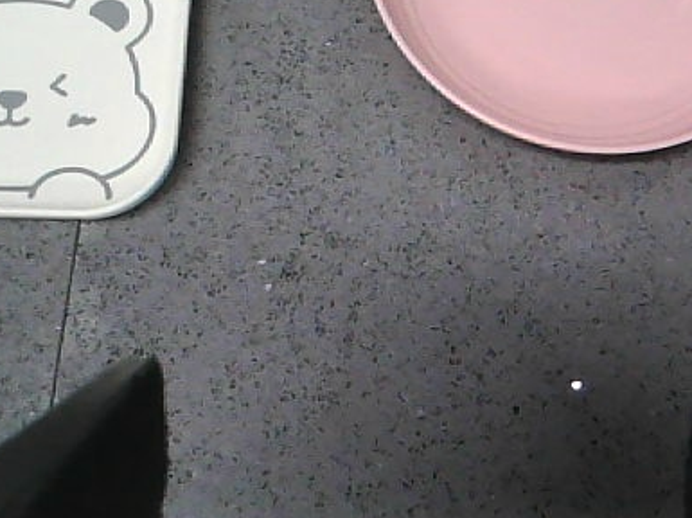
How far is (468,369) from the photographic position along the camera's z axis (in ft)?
1.170

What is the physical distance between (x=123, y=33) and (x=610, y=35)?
0.215 metres

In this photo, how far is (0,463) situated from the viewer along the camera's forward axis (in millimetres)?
93

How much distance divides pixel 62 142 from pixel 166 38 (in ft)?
0.205

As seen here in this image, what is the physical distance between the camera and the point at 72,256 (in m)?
0.373

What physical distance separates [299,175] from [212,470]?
12.3 cm

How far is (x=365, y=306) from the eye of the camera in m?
0.365

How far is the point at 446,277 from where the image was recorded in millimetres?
367

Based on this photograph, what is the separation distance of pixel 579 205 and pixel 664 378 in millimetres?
79

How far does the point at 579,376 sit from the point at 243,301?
0.138 m

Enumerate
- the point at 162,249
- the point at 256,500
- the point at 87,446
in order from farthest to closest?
the point at 162,249, the point at 256,500, the point at 87,446

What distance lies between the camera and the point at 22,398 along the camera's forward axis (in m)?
0.358

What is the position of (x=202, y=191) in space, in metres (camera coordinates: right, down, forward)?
(-0.059, -0.028, 0.379)

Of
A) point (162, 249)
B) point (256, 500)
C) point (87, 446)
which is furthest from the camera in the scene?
point (162, 249)

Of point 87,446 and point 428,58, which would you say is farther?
point 428,58

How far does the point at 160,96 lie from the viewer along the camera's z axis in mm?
385

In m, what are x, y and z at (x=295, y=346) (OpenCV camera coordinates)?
(-0.020, 0.035, 0.361)

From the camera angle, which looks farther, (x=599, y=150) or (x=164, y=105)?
(x=164, y=105)

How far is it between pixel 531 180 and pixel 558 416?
99 millimetres

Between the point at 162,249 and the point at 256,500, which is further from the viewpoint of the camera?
the point at 162,249

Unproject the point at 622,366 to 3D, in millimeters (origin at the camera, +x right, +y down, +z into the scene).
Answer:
(112, 44, 355)

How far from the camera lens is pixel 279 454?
0.350 meters

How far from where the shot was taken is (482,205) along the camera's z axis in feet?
1.229
